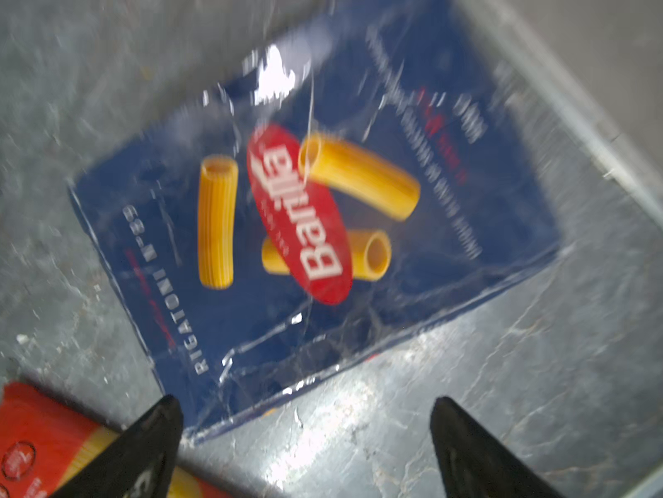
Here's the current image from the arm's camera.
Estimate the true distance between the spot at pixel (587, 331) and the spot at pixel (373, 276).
Estimated: 17.0cm.

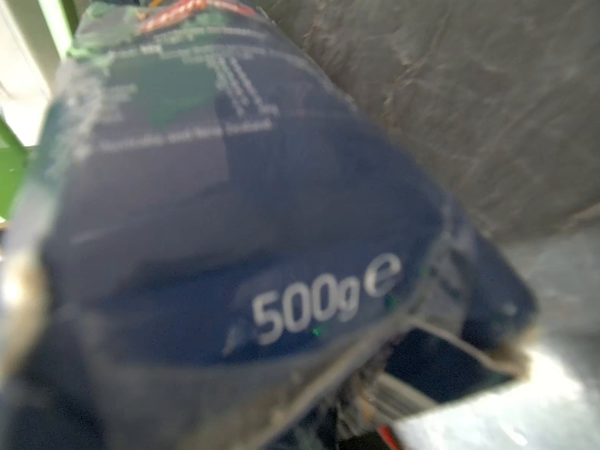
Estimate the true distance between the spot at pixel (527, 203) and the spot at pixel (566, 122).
Estimated: 2.0cm.

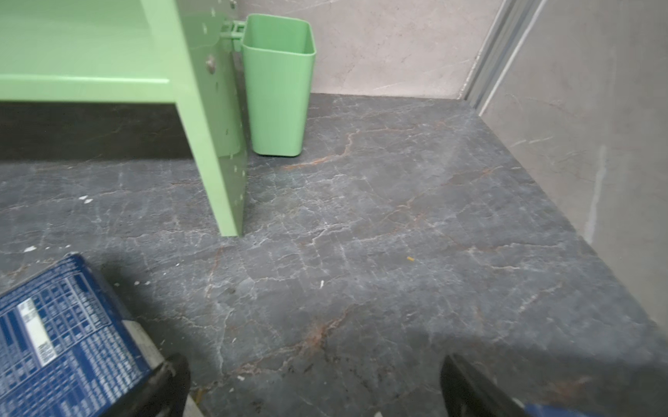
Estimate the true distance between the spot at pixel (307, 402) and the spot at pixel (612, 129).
Estimated: 39.2cm.

